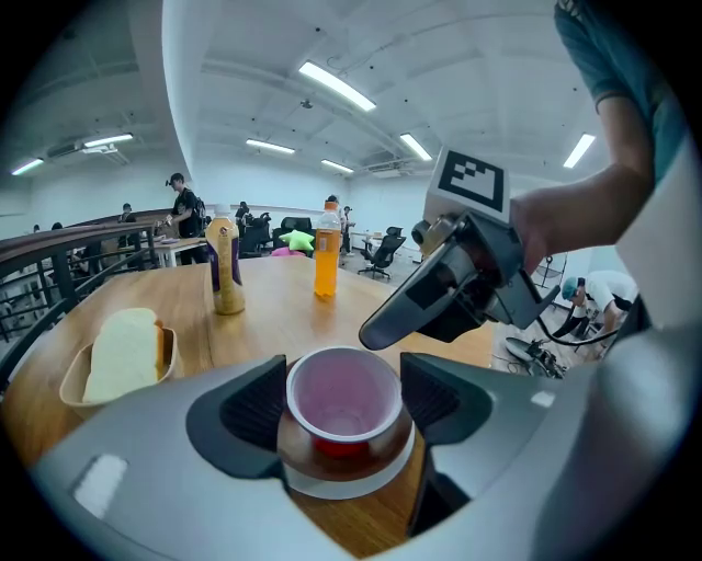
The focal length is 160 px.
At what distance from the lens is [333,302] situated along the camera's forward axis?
1.329 ft

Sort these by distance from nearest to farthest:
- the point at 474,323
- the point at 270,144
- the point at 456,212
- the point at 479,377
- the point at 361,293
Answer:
the point at 479,377
the point at 456,212
the point at 474,323
the point at 361,293
the point at 270,144

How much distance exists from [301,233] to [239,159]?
175.74 inches

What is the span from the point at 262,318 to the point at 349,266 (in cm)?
356.2

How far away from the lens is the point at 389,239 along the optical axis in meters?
2.812

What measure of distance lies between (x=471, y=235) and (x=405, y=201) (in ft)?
18.023

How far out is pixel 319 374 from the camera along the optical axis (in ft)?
0.340

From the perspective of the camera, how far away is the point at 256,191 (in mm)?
4293

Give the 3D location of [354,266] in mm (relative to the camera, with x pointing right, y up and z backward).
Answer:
(165, 263, -3868)

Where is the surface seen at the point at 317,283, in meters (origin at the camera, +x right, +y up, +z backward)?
(-0.081, -0.014, -0.438)

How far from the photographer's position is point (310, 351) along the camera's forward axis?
0.235 m

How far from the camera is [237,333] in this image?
0.245 m

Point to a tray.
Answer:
(71,387)

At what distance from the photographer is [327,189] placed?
5.485m

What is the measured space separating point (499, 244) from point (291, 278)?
553 millimetres

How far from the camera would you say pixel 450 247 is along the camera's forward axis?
10.7 cm

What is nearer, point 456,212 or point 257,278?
point 456,212

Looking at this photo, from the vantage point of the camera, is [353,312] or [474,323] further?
[353,312]
